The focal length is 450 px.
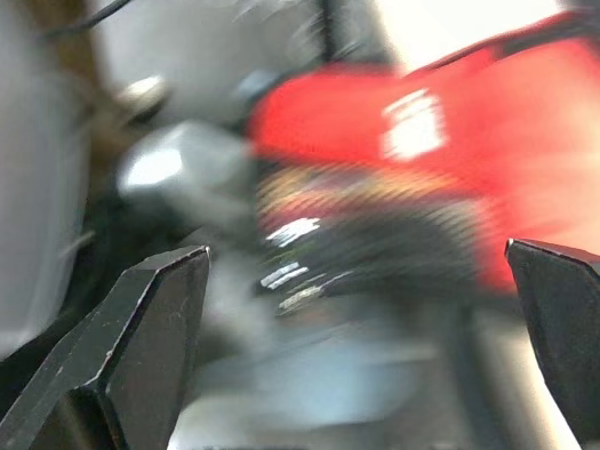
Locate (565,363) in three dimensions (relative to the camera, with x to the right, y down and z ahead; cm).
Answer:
(4.9, 2.6, 8.3)

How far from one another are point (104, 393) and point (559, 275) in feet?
0.265

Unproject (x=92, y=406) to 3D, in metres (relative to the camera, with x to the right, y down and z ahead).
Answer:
(-0.028, 0.024, 0.061)

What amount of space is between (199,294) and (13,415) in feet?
0.150

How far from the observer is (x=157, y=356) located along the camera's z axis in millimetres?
75

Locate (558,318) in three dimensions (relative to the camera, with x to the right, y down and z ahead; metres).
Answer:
(0.050, 0.018, 0.086)

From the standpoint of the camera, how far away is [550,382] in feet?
0.293

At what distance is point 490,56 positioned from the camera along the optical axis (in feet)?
0.738

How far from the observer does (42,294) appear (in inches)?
8.22

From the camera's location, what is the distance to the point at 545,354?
0.090 meters

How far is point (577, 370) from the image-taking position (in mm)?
80

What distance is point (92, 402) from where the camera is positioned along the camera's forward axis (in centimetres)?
6.1

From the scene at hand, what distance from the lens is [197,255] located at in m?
0.100

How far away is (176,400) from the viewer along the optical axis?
0.085 meters

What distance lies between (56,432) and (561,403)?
0.085 meters
